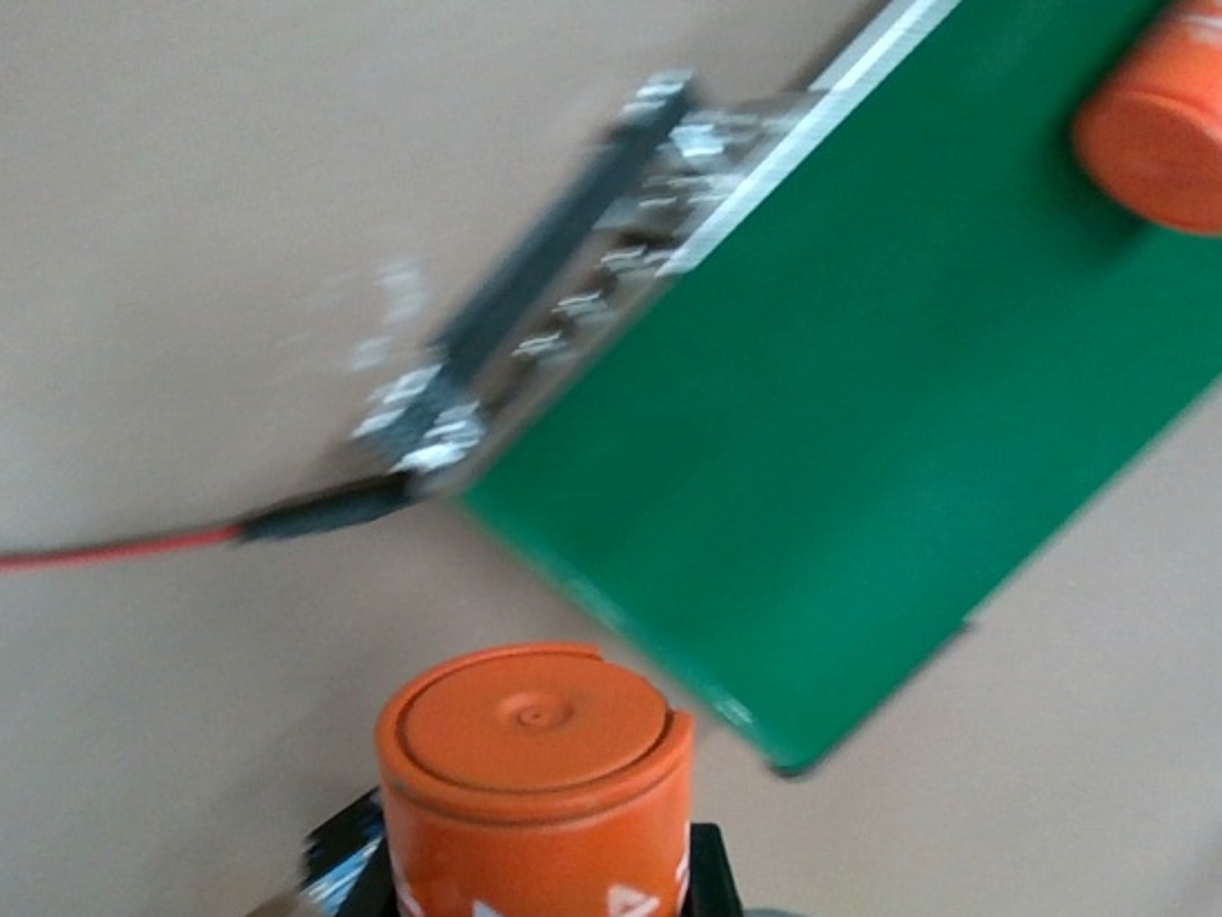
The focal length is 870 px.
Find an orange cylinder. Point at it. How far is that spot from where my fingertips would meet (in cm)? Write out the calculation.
Where the fingertips would meet: pixel (553, 870), depth ≈ 16.4 cm
Orange cylinder: pixel (535, 762), depth ≈ 11.1 cm
Ahead = object depth - fingertip depth = 11.1 - 16.4 = -5.3 cm
Right of the fingertips ≈ 0.1 cm
Down from the fingertips ≈ -3.4 cm
Total distance = √(ahead² + right² + down²) = √((-5.3)² + 0.1² + (-3.4)²) = 6.3 cm
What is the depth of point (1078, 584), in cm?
37.7
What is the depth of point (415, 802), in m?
0.11
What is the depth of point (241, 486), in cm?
26.5
